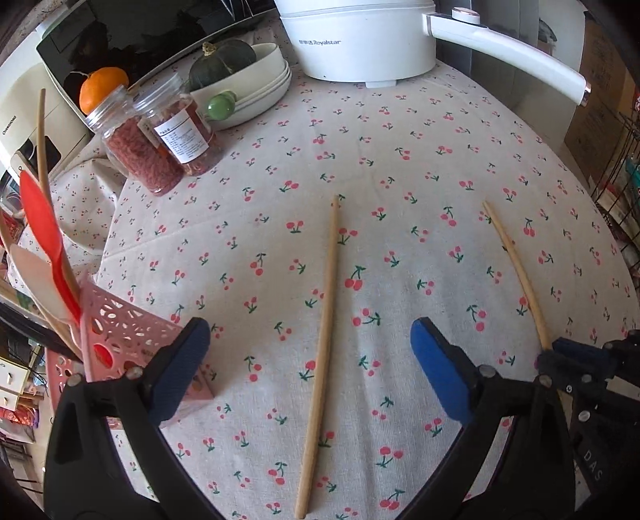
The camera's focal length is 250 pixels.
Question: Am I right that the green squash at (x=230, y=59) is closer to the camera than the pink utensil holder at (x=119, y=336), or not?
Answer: No.

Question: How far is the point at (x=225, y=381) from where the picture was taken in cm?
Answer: 15 centimeters.

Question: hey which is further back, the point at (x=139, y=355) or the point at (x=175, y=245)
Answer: The point at (x=175, y=245).

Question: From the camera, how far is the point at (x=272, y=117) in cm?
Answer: 28 centimeters.

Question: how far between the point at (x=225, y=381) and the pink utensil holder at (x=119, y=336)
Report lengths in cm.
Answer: 8 centimeters.

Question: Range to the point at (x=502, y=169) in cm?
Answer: 17 centimeters.

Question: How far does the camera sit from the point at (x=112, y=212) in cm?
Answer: 41 centimeters.

